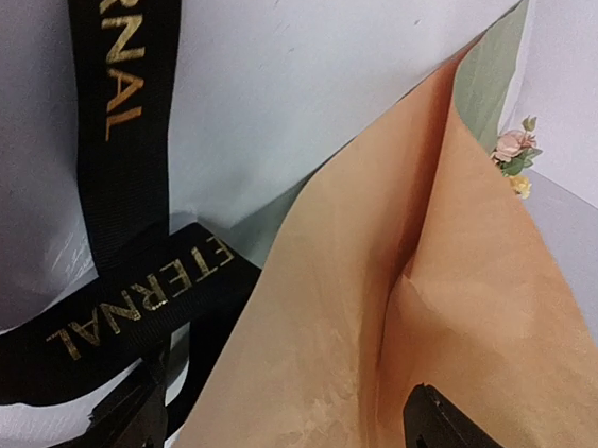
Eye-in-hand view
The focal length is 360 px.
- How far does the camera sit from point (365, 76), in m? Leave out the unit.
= 0.143
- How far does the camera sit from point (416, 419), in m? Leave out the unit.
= 0.091
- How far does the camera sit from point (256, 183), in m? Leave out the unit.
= 0.124
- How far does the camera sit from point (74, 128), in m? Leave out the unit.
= 0.065
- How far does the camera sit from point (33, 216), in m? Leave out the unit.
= 0.066
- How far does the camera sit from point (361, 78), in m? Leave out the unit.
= 0.141
